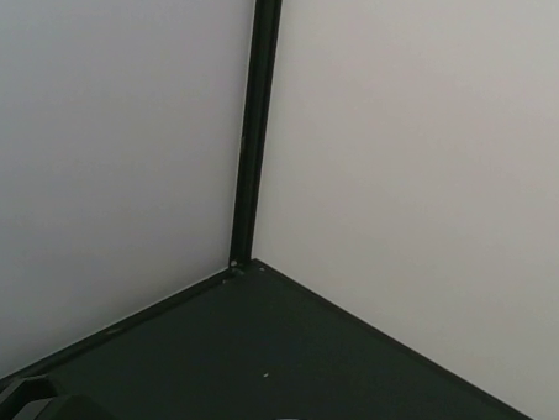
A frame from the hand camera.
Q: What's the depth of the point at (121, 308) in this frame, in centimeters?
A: 86.5 cm
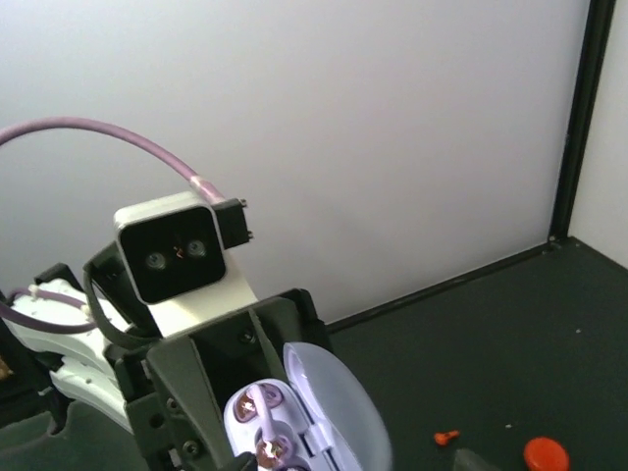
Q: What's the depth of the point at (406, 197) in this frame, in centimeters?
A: 76.2 cm
